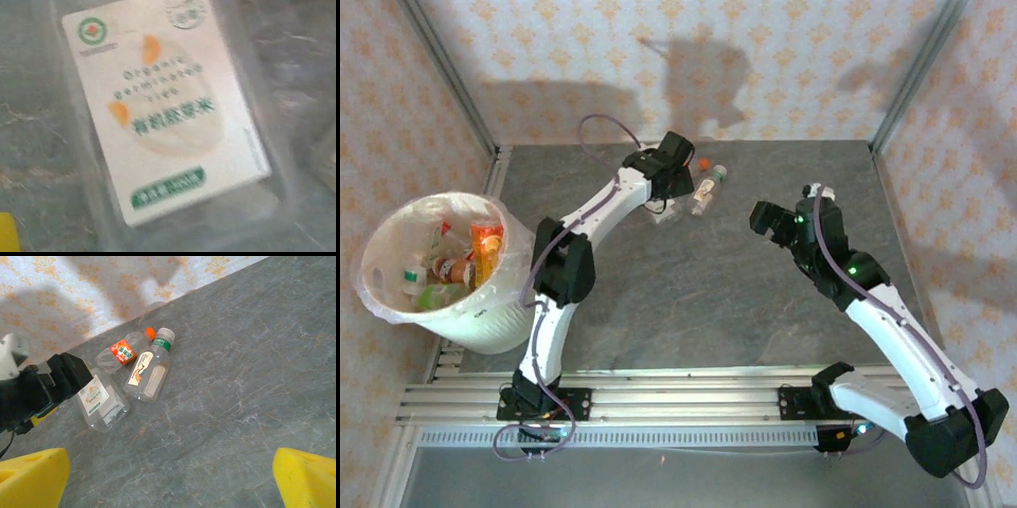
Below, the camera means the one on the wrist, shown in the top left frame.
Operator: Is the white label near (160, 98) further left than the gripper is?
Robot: yes
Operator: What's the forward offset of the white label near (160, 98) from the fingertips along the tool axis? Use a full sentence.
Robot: In the pointing direction, the distance still to close between the jaws and the white label near (160, 98) is 74 mm.
